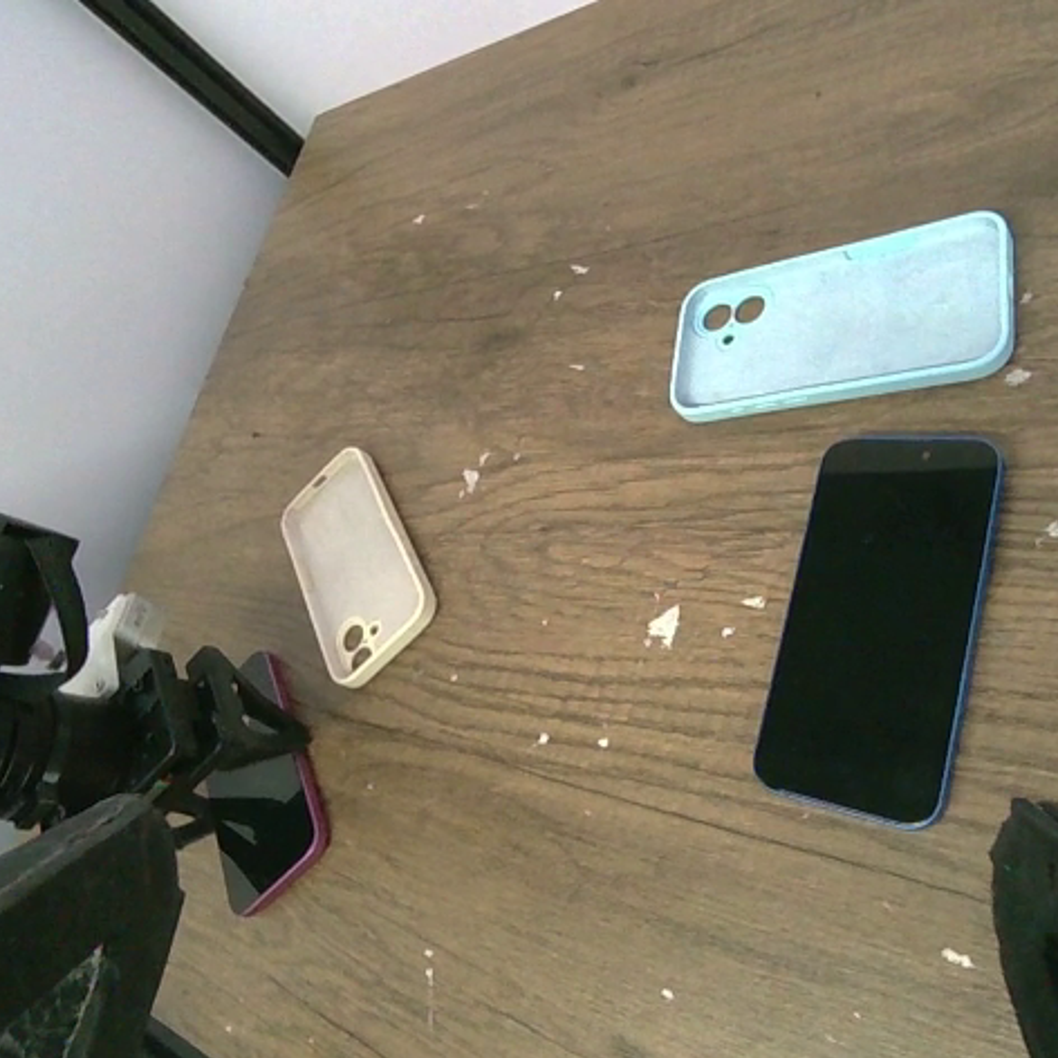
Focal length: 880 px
For a person standing opposite the camera and facing it, which side of the blue phone seen at x=884, y=606 is the purple phone seen at x=272, y=830 on from their point of view, right or left?
right
Looking from the bottom of the picture upward, is the blue phone seen at x=884, y=606 seen earlier than the purple phone seen at x=272, y=830?
no
Rotate the picture 270 degrees clockwise. Does the blue phone seen at x=884, y=606 end up above or below the purple phone seen at x=272, y=830?
above
Measuring distance in pixels from the image's bottom edge, which of the purple phone seen at x=272, y=830 or the blue phone seen at x=884, y=606 is farther?
the blue phone
